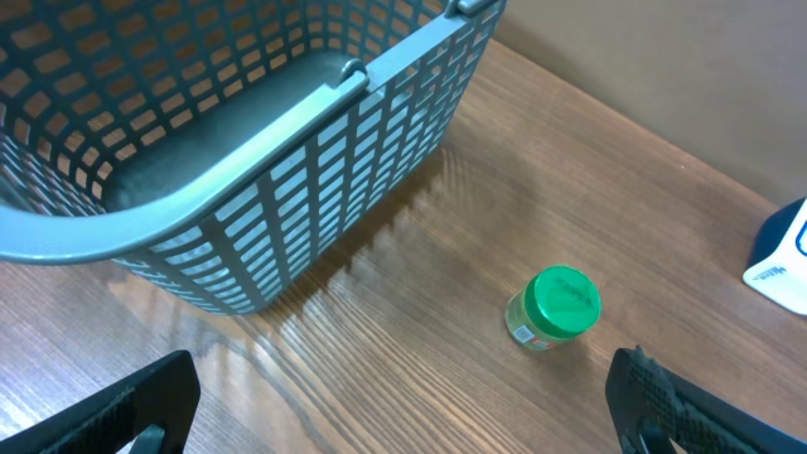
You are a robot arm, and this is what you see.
Operator: How far are the tips of the gripper jaws from the jar at (556, 307)? Give it in millimeters.
Robot: 316 mm in a straight line.
